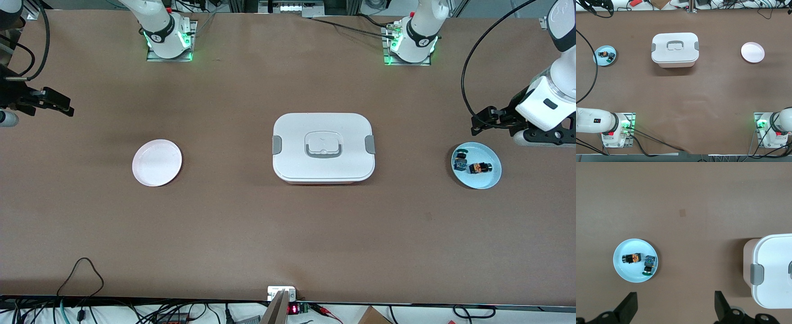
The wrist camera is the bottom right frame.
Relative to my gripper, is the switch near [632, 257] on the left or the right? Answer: Easy: left.
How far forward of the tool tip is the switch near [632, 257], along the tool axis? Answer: Roughly 0.353 meters ahead of the tips.
